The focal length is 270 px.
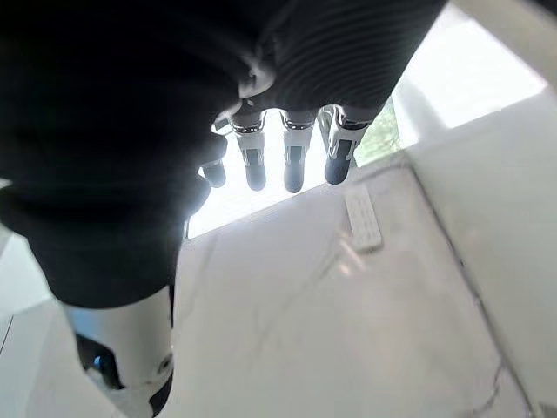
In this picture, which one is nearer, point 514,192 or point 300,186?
point 300,186

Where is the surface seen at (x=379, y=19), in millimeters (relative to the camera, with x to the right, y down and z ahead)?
(30, -54, 73)

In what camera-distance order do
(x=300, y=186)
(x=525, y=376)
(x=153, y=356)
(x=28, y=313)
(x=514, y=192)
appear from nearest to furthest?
(x=153, y=356)
(x=300, y=186)
(x=514, y=192)
(x=525, y=376)
(x=28, y=313)

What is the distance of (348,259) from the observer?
0.798 metres

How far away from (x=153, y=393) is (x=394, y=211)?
82.4 centimetres

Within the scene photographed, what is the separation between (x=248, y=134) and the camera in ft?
0.520

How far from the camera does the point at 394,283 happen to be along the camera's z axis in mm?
721

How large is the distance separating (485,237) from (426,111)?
336 mm

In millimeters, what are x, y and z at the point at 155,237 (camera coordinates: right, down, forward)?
(-21, 3, 53)

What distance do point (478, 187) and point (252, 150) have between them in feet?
1.561

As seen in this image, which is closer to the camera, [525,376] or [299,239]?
[525,376]

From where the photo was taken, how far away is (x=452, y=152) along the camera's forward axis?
56.3 centimetres

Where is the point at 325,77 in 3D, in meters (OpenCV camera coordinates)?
(0.020, -0.049, 0.092)

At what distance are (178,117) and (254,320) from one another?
33.98 inches

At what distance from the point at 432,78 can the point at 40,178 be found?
683mm

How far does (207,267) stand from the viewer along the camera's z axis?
1055 mm

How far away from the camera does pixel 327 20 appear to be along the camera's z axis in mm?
72

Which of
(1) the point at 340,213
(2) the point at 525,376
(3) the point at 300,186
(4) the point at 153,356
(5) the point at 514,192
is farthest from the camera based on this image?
(1) the point at 340,213

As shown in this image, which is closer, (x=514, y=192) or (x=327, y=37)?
(x=327, y=37)

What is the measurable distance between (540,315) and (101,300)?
523 millimetres

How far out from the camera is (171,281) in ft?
0.230

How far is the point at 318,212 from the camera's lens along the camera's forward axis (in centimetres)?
90.6

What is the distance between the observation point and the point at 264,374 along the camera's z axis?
77.1 centimetres
